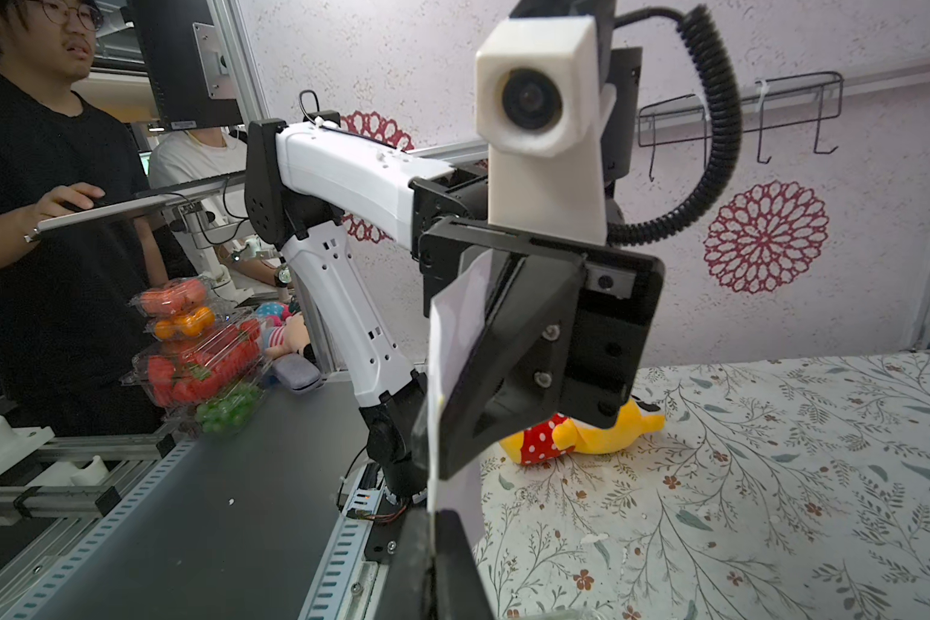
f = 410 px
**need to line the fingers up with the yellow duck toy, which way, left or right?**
right

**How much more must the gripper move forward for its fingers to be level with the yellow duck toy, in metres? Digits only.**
0.315

